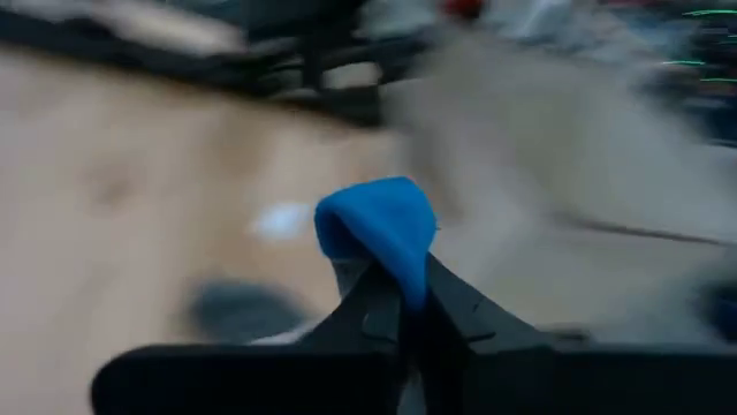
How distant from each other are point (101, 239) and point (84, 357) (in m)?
0.103

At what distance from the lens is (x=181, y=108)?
1.506 ft

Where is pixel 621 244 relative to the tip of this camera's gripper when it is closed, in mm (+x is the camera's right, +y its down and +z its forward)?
(185, 10, 177)

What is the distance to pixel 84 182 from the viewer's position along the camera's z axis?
1.142 ft

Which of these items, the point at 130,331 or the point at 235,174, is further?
the point at 235,174

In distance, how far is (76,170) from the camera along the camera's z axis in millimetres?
353

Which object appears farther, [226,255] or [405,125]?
[405,125]

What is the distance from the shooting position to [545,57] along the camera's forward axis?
1.549ft

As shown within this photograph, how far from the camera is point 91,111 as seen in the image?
15.95 inches

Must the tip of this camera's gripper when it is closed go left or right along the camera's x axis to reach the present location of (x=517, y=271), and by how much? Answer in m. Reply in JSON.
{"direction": "right", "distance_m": 0.112}

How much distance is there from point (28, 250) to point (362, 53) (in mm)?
308

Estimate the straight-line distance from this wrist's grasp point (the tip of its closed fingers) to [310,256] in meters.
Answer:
0.293

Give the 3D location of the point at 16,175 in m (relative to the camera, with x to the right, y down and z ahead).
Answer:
(-0.313, -0.029, 0.329)

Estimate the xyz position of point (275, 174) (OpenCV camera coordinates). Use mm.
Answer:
(-112, -40, 449)

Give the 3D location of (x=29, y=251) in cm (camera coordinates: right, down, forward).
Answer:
(-26.9, 3.5, 29.2)

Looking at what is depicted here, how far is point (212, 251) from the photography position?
35.2 cm

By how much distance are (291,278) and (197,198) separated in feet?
0.424

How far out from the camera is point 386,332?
61 mm

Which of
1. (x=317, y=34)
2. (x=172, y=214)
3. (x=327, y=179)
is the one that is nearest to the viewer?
(x=317, y=34)

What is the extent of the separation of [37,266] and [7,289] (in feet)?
0.075

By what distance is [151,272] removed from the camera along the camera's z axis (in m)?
0.318

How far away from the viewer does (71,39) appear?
1.464 ft

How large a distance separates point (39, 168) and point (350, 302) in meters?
0.406

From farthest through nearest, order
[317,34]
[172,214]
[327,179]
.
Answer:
[327,179], [172,214], [317,34]

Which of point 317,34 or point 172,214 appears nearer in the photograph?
point 317,34

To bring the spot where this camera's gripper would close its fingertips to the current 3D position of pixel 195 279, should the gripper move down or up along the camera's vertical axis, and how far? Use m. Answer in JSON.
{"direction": "down", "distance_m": 0.045}

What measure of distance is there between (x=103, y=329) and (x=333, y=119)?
39.6 cm
